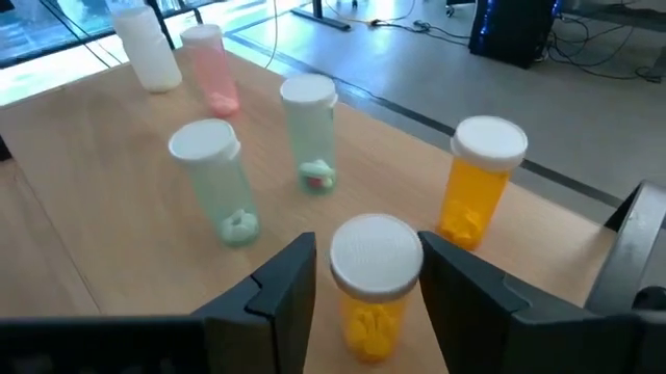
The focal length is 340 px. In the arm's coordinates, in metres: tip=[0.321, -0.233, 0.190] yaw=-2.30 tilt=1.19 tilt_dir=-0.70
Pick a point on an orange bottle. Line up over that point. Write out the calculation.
Orange bottle: pixel (373, 284)
Where the gripper would land: (373, 244)
Gap right in the image ≈ -0.002 m
Gap up in the image ≈ -0.022 m
Image right, in the arm's axes = (cos(yaw), sin(yaw)) = (cos(-2.30), sin(-2.30)) = (-0.666, -0.746)
Image up, in the arm's axes = (-sin(yaw), cos(yaw)) = (0.746, -0.666)
Move = gap right · image right + gap up · image up = -0.002 · (-0.666, -0.746) + (-0.022) · (0.746, -0.666) = (-0.015, 0.016) m
Goal = tip + move = (0.321, -0.233) + (-0.015, 0.016) = (0.306, -0.217) m
Length of the move = √((-0.015)² + 0.016²) = 0.022 m
Lined up before moving (within 0.02 m)? 0.022 ≥ 0.02, so no
